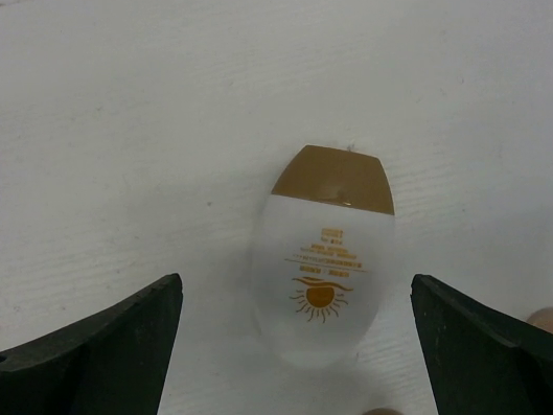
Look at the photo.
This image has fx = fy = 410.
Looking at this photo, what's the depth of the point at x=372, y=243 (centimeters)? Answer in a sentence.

It's about 17.7 cm away.

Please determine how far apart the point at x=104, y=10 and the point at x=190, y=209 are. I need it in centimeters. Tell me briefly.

Somewhere around 10.1 cm.

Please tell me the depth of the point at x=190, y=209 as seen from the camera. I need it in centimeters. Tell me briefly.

Approximately 19.5 cm.

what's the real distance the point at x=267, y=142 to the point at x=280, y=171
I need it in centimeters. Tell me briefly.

1.5 cm or so.

